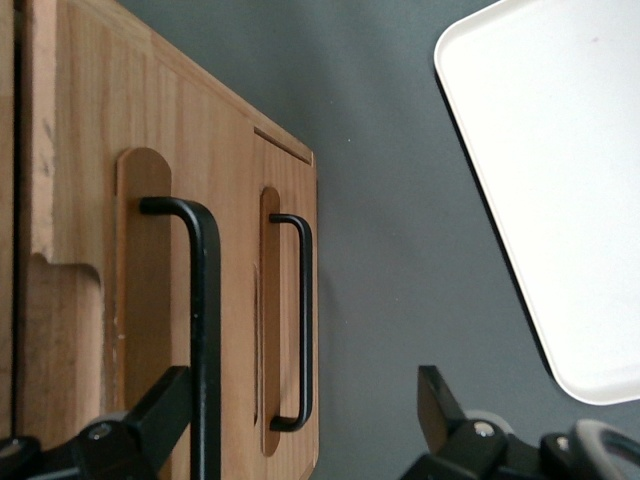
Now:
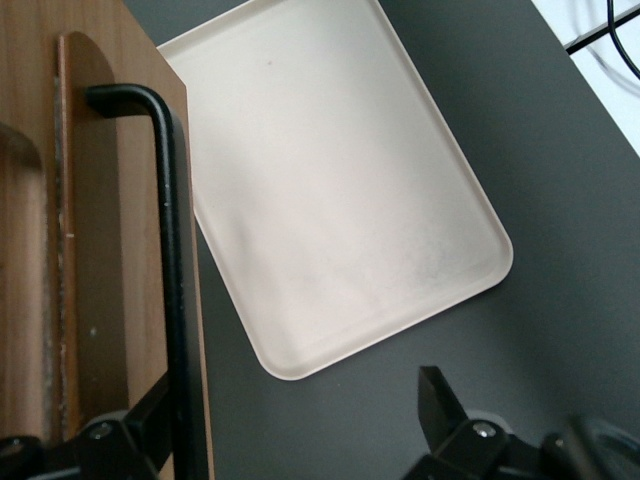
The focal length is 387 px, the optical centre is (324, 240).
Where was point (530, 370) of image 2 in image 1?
out of view
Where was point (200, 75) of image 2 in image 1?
[502, 55]
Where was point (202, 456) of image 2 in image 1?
on the gripper
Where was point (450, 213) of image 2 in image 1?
out of view
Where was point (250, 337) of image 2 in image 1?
[541, 349]
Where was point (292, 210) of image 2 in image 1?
[607, 218]
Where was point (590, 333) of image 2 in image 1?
out of view
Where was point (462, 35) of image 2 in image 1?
out of view
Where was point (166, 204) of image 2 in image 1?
moved
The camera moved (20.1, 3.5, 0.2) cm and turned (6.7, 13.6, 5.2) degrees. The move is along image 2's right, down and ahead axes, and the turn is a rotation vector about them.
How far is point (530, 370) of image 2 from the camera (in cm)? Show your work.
Match in image 1: out of view, so can't triangulate
Estimated depth ≈ 36.8 cm
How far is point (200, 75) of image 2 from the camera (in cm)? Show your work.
Match in image 1: (502, 55)
Lens distortion: small
Corrected for the turn = (502, 55) rotated by (-6.7, -13.6, -5.2) degrees = (381, 109)
Disparity in x = 381 − 200 = 181 px
Pixels from centre = 381 − 324 = 57 px
Depth = (focal length × move right − pixels from centre × move ahead) / disparity = (387 × 20.1 − 57 × 0.2) / 181 = (7778.7 − 11.4) / 181 = 7767.3 / 181 = 42.9 cm
